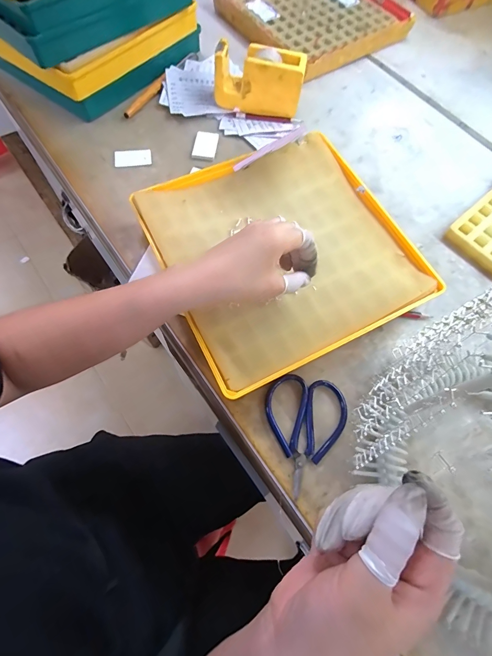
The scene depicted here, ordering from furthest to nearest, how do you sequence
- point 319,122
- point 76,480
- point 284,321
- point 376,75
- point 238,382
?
point 376,75 > point 319,122 > point 76,480 > point 284,321 > point 238,382

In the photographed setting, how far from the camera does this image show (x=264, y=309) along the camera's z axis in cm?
35.3

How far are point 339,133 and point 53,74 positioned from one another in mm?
410

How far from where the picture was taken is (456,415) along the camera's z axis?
34.4 centimetres

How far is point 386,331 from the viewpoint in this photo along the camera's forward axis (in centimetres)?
38.3

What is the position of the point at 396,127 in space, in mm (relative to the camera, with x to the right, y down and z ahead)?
(248, -330, 534)

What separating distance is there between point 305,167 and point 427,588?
42.6cm

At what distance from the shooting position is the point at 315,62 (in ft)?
1.780

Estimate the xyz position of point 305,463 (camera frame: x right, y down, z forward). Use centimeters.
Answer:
(5.8, 13.2, 31.6)

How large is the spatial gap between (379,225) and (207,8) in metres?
0.586

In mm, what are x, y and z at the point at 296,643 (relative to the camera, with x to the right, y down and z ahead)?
(25, 153, 157)

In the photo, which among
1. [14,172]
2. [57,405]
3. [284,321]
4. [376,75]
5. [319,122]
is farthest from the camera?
[14,172]

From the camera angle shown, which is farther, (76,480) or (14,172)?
(14,172)

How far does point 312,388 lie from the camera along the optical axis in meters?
0.344

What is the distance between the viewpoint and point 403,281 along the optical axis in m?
0.367

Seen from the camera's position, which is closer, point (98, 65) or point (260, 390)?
point (260, 390)

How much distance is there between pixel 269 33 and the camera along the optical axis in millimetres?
594

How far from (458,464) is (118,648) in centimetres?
37.2

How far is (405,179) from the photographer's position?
492 millimetres

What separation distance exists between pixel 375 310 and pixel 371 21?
63.1 cm

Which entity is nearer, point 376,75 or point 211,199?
point 211,199

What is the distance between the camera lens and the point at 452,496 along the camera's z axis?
316 mm

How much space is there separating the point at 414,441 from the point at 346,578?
0.212m
